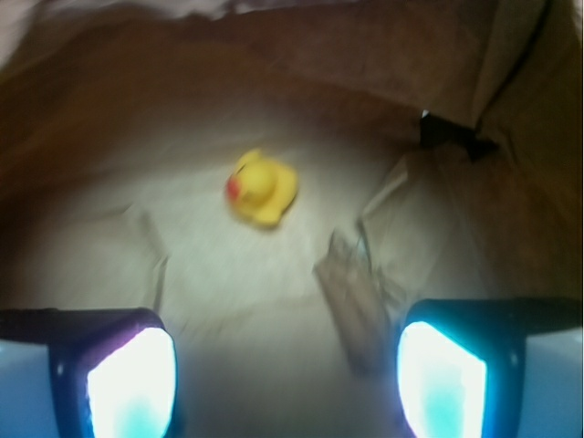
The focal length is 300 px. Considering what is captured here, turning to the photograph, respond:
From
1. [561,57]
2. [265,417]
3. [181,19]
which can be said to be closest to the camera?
[561,57]

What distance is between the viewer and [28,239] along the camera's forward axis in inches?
5.35

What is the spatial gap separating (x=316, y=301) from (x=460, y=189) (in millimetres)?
92

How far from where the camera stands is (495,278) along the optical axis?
140 millimetres

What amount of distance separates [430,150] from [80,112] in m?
0.16

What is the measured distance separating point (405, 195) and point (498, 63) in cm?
8.1

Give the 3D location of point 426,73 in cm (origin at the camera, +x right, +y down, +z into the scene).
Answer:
(4.8, -4.8, 9.3)

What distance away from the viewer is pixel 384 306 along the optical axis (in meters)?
0.14

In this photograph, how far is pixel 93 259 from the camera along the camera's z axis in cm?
13.6

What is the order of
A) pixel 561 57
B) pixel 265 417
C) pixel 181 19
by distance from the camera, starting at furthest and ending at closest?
pixel 265 417 → pixel 181 19 → pixel 561 57

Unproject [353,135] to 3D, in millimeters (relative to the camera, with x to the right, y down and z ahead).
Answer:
(40, -46, 156)

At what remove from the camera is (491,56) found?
0.07m

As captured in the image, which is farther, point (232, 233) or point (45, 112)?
point (232, 233)

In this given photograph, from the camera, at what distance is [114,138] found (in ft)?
0.44

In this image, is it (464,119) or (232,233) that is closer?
(464,119)

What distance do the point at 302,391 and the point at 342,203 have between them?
0.09 meters

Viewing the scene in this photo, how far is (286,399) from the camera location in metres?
0.13

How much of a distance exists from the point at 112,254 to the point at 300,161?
101mm

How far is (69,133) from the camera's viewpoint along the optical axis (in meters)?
0.12

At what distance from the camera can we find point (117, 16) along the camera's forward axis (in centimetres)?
8.1

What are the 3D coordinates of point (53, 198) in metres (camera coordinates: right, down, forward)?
(-0.110, -0.012, 0.141)

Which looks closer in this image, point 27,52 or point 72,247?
point 27,52
